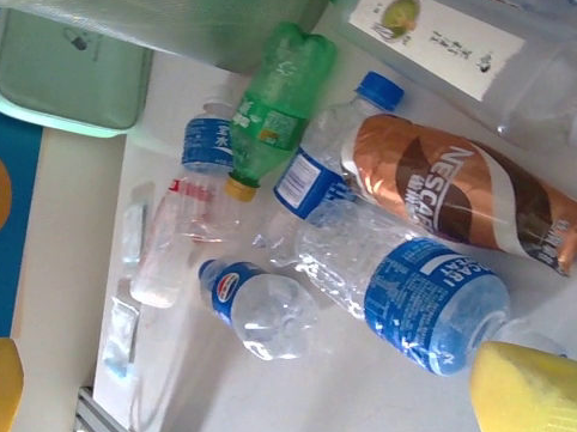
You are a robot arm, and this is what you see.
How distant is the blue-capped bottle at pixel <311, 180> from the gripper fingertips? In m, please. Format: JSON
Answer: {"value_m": 0.247}
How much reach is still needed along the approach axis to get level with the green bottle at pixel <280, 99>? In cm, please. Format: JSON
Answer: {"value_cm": 31.5}
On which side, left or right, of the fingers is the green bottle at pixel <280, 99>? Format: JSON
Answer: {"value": "right"}
